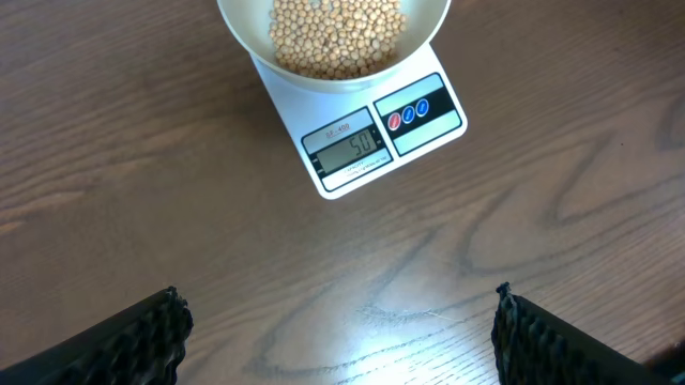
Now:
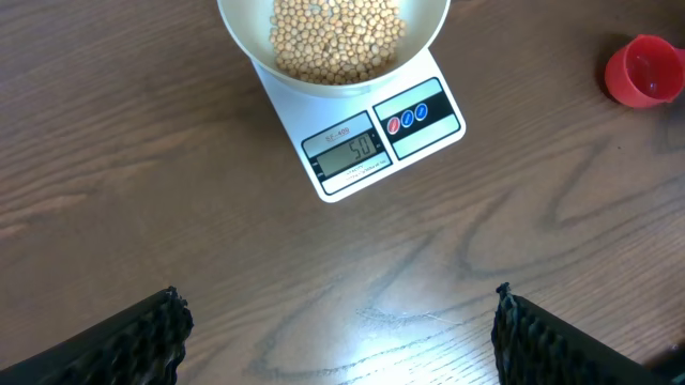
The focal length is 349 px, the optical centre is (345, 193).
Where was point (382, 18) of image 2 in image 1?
[383, 13]
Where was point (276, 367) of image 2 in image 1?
[276, 365]
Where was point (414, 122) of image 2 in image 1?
[415, 118]
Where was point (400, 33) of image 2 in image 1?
[401, 28]
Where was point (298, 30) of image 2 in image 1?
[297, 24]
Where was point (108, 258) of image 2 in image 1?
[107, 255]
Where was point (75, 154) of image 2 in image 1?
[73, 150]
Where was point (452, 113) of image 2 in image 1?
[453, 109]
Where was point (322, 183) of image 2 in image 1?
[322, 180]
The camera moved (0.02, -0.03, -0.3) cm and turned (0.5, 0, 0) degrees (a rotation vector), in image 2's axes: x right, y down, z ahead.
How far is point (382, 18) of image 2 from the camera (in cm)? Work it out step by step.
Same point in image 1: (383, 13)
Lens distortion: small
With the camera's turn undone = (383, 13) rotated by (-0.5, 0, 0) degrees = (383, 17)
Parallax in x = 383 - 382 = 1 px, too small to triangulate
Depth ≈ 29.9 cm
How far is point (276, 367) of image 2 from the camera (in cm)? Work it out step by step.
Same point in image 1: (276, 365)
Lens distortion: small
With the camera's turn undone = (276, 365) rotated by (-0.5, 0, 0) degrees = (276, 369)
Parallax in y = 369 - 367 = 2 px, too small to triangulate
Depth ≈ 31.2 cm
